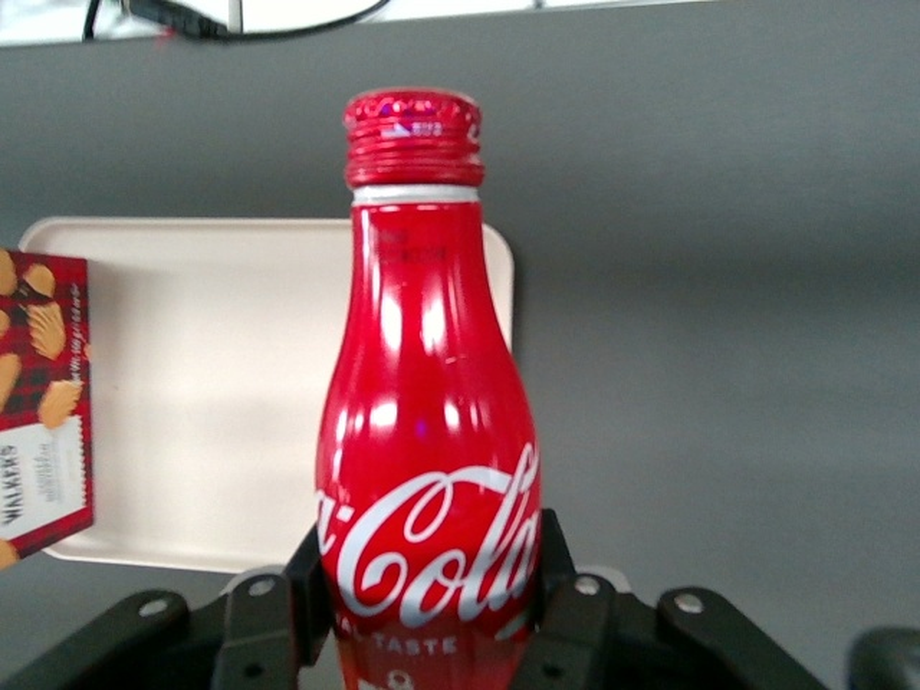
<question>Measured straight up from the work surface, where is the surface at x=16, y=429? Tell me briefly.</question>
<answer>Measured up from the work surface, the surface at x=16, y=429 is at 6.3 centimetres.</answer>
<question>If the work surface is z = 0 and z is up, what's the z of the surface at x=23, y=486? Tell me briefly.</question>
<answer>The surface at x=23, y=486 is 5.9 centimetres above the work surface.</answer>
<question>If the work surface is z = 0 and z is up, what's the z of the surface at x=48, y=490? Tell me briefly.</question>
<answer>The surface at x=48, y=490 is 4.0 centimetres above the work surface.</answer>
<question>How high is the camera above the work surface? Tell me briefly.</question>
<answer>The camera is 40.0 centimetres above the work surface.</answer>
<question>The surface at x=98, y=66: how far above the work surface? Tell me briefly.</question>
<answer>Relative to the work surface, the height of the surface at x=98, y=66 is 0.0 centimetres.</answer>
